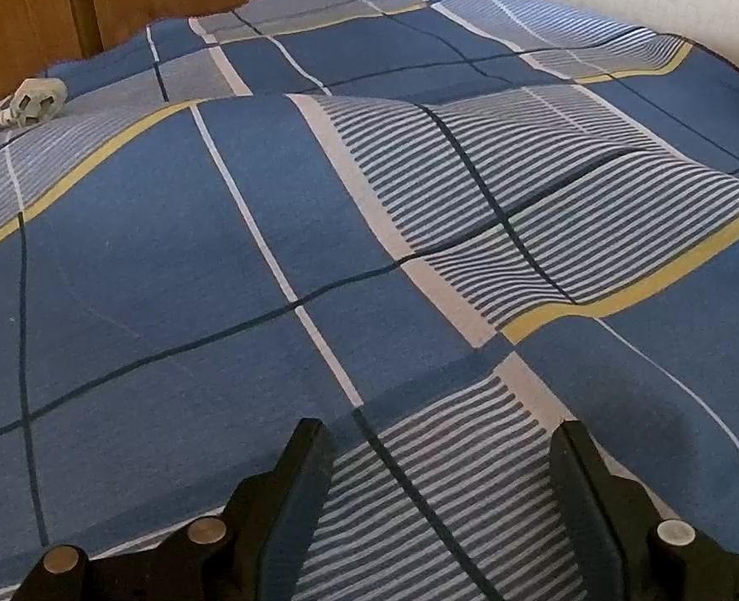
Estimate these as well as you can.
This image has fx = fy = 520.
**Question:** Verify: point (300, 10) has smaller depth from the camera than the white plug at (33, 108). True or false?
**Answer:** false

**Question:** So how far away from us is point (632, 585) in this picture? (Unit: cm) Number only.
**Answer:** 6.2

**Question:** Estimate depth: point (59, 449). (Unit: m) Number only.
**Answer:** 0.124

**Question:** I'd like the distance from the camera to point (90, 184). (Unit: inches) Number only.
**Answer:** 7.5

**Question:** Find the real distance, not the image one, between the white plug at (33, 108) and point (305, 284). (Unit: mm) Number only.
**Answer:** 236

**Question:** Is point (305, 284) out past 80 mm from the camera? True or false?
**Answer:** true

